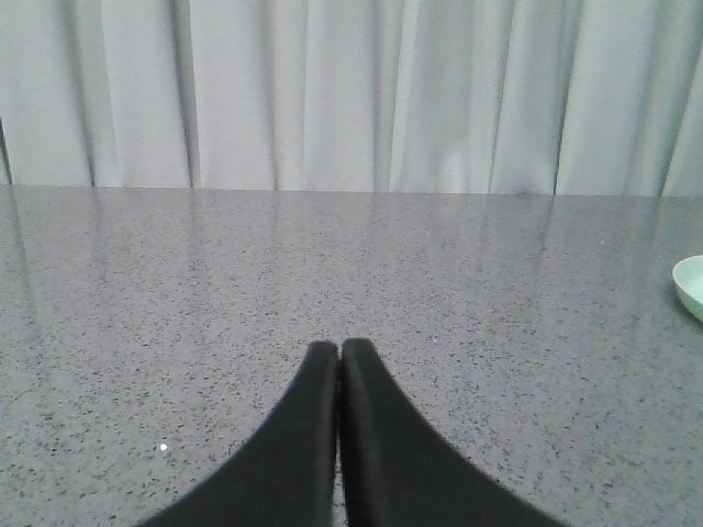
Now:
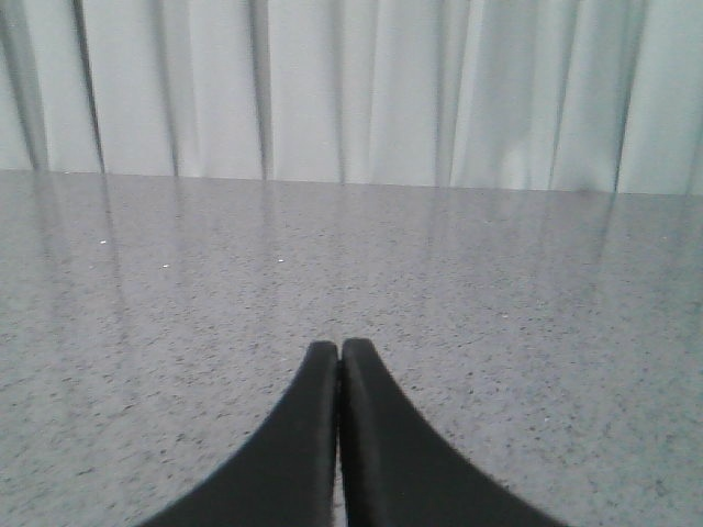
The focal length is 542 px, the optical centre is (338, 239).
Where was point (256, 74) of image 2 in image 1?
[178, 75]
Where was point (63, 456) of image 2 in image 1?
out of view
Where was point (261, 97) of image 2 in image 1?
[185, 99]
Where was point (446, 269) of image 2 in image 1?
[379, 283]
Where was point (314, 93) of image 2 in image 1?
[242, 96]
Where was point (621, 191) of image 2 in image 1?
[559, 193]
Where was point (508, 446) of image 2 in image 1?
hidden
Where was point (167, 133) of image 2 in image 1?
[81, 140]
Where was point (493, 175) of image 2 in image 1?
[433, 179]
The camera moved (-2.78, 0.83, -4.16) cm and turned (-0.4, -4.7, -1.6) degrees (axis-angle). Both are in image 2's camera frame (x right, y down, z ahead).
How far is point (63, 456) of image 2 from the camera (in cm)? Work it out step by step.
Same point in image 1: out of view, so can't triangulate
Depth by eye ~ 27.6 cm
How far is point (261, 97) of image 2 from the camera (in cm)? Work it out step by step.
Same point in image 1: (185, 99)
Lens distortion: small
Without the rotation = (185, 99) rotated by (0.4, 4.7, 1.6) degrees = (236, 94)
Disparity in x = 236 - 261 = -25 px
Pixels from centre = 236 - 338 = -102 px
Depth = (focal length * move right - pixels from centre * move ahead) / disparity = (542 * (-2.78) - (-102) * (-4.16)) / (-25) = (-1506.76 - 424.32) / (-25) = -1931.08 / (-25) = 77.2 cm
